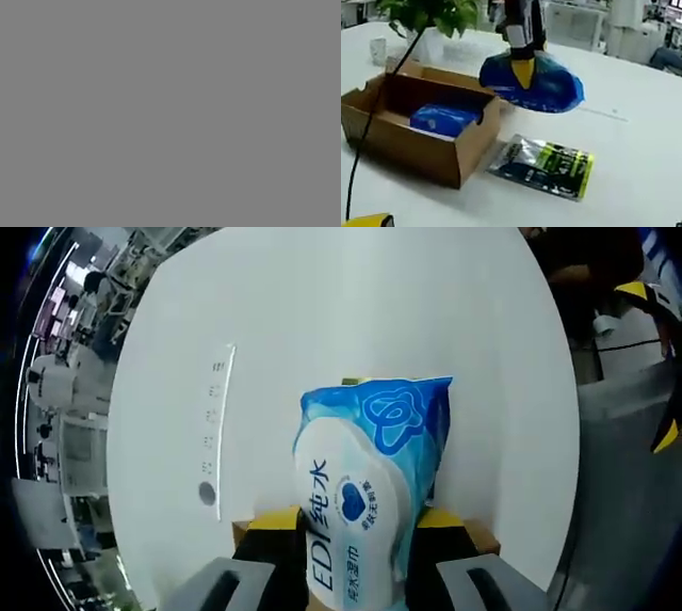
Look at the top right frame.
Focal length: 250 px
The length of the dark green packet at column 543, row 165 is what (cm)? Estimated 16.0 centimetres.
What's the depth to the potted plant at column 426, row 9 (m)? It's 0.685 metres away.
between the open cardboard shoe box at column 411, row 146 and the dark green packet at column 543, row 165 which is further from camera Farther: the dark green packet
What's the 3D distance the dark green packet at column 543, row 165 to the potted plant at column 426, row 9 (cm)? I'd say 60.6 centimetres.
